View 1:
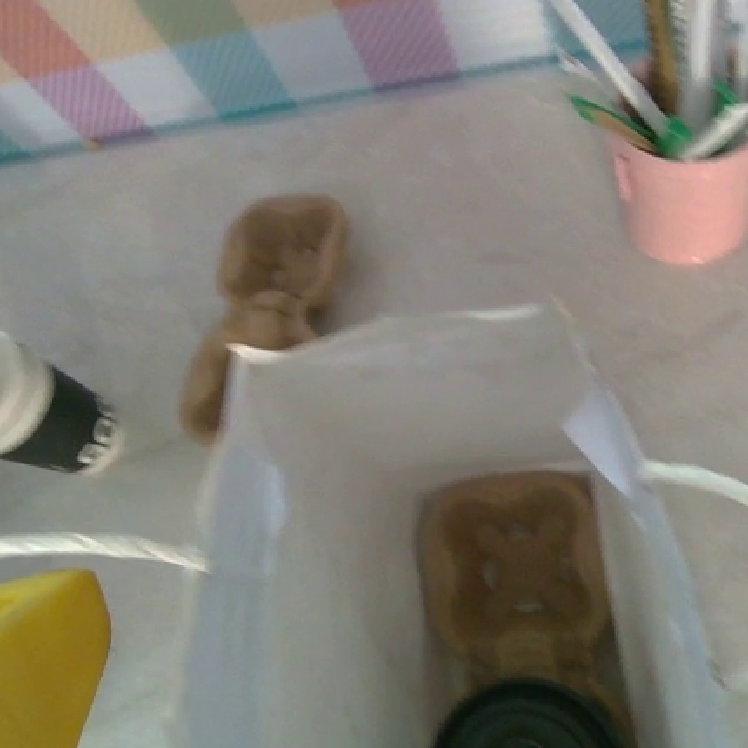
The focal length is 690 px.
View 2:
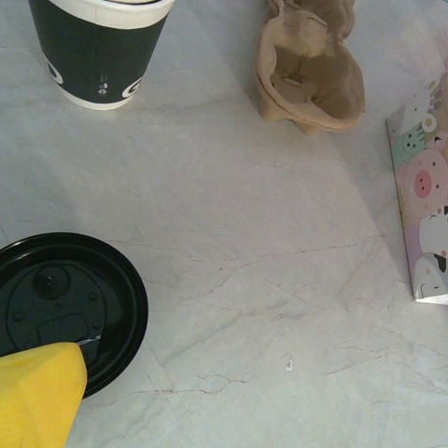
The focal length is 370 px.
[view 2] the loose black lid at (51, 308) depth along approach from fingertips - 96mm
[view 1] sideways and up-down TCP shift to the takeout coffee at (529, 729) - 38mm right, 198mm down
